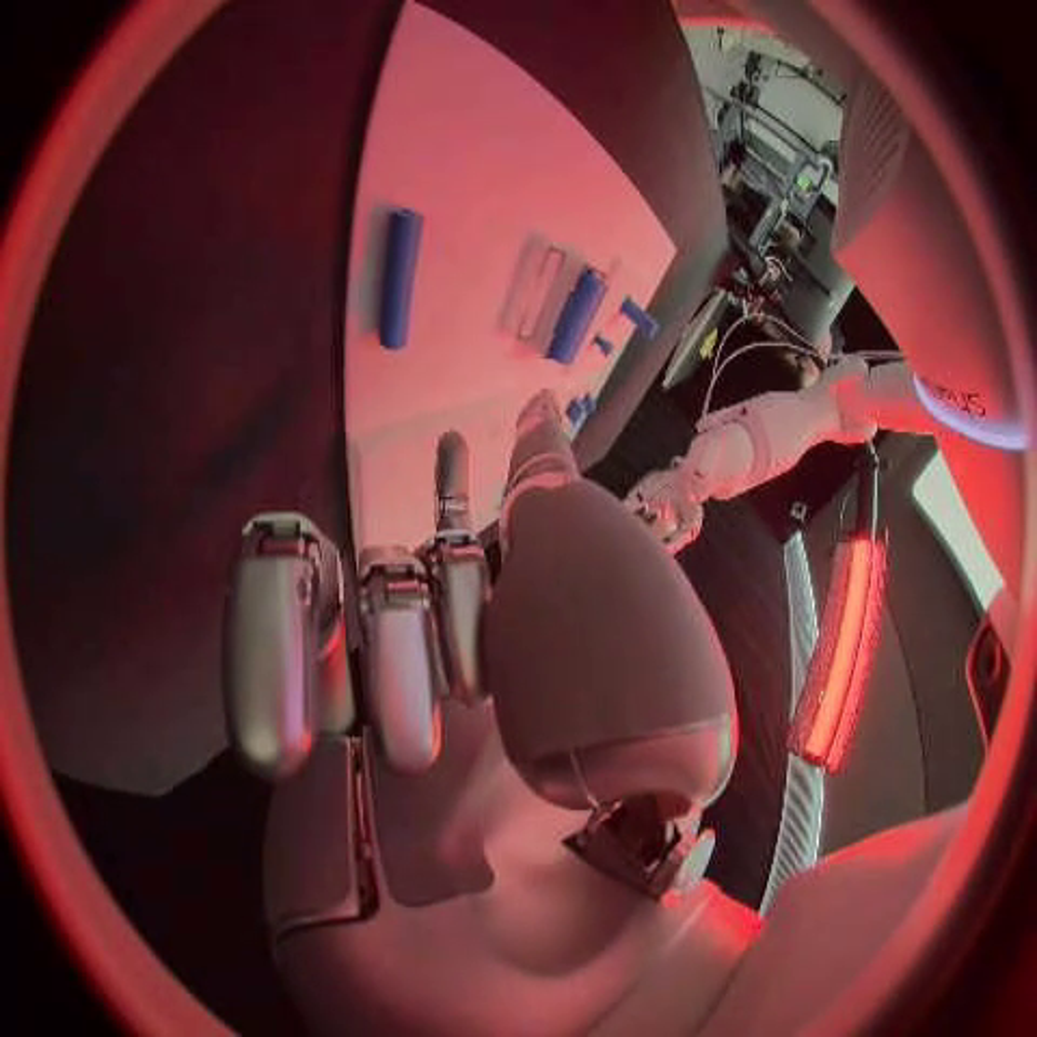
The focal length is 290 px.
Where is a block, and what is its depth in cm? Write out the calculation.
Location: (571, 314)
Edges: (556, 362), (597, 271)
Apparent size = sqrt((597 - 556)**2 + (362 - 271)**2) = 100 px
Real size ~ 6.4 cm
Depth = focal length * real size / apparent size = 290 * 6.4 / 100 = 18.6 cm
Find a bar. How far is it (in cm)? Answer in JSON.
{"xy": [398, 275], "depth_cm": 9.8}
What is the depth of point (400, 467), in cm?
20.1
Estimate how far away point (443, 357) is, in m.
0.168
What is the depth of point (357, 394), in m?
0.138
